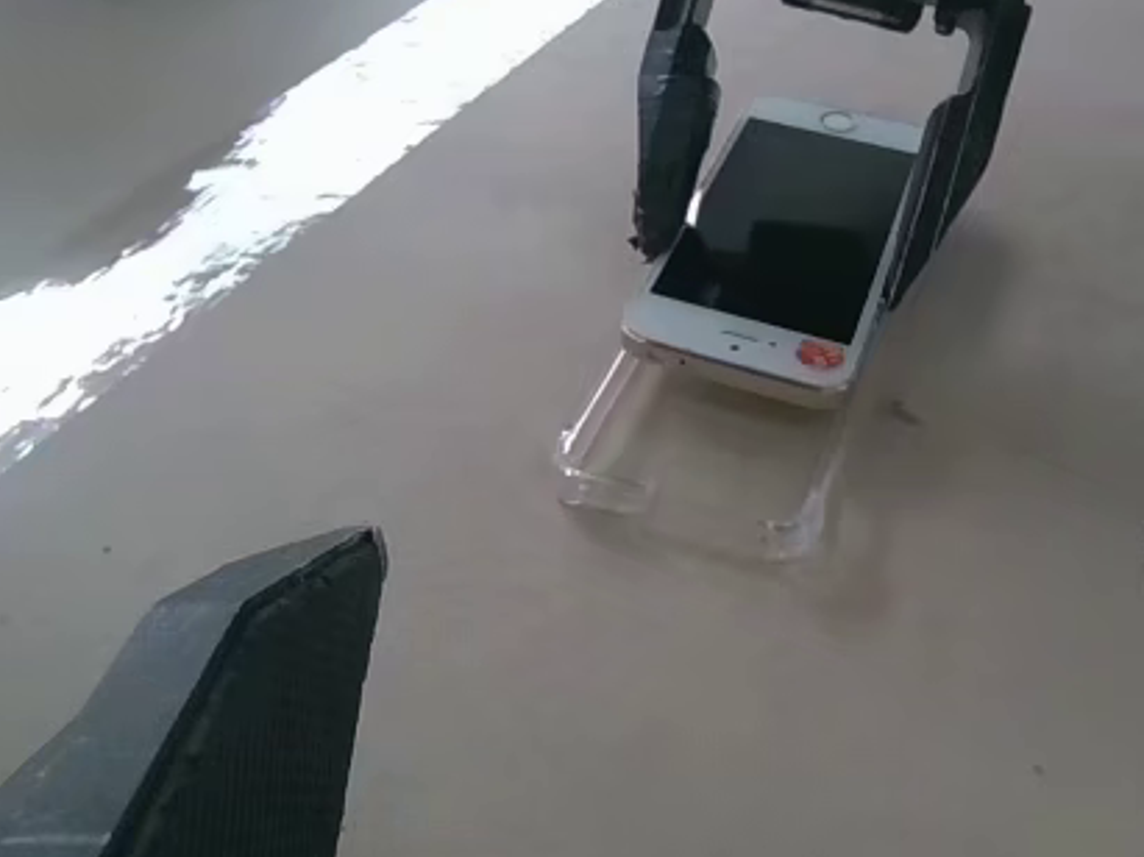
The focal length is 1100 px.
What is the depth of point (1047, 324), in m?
0.266
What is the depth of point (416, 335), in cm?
25.2
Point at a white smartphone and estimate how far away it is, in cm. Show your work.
Pixel: (764, 290)
Edge pixels: (691, 215), (886, 275)
Size in the image = √((886 − 691)² + (275 − 215)²) = 204 px
Real size ≈ 5.1 cm
Depth = focal length × real size ÷ size in the image = 1100 × 5.1 ÷ 204 = 27.5 cm
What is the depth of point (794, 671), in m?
0.197
